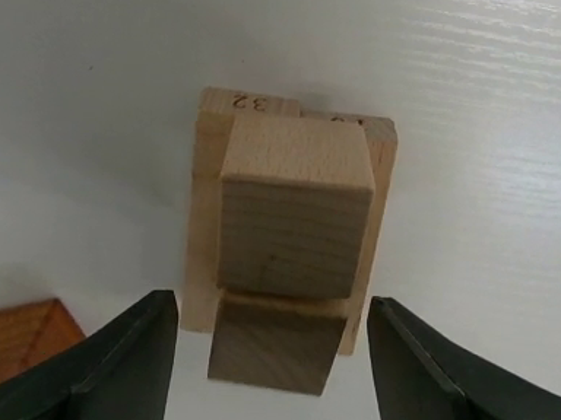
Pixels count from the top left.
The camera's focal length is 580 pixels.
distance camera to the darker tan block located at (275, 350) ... 12.7 cm.
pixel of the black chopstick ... No black chopstick in this image.
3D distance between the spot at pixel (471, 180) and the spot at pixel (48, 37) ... 11.6 cm.
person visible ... Nope.
